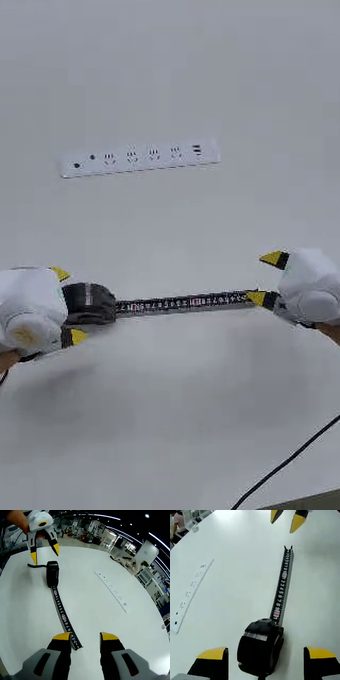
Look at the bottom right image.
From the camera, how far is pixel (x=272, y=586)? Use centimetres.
29.0 cm.
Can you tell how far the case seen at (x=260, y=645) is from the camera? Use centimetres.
14.0 cm.
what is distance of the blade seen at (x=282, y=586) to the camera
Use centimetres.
27.0 cm.
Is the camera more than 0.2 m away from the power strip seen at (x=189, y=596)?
Yes.
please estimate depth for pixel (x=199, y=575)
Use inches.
16.1 in.
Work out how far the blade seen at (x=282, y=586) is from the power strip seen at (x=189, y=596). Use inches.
11.5 in.
